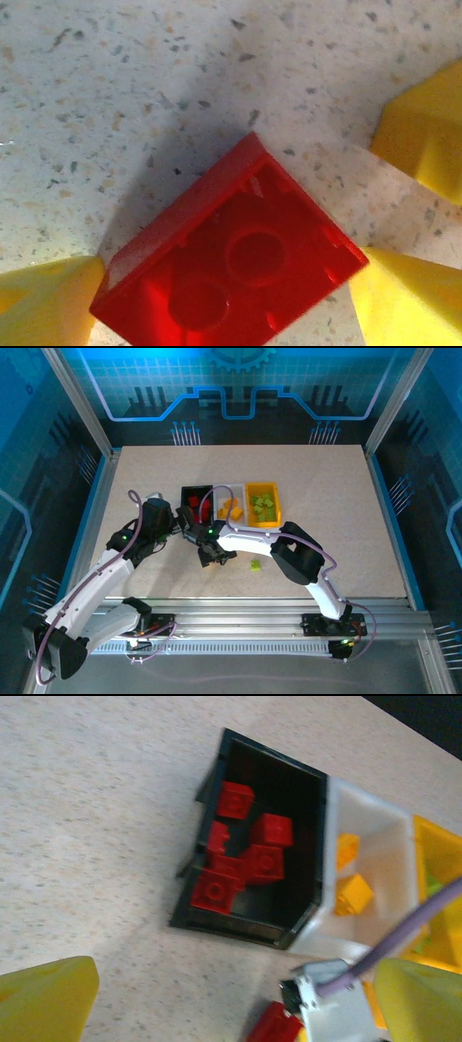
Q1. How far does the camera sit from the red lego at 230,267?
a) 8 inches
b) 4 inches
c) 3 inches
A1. c

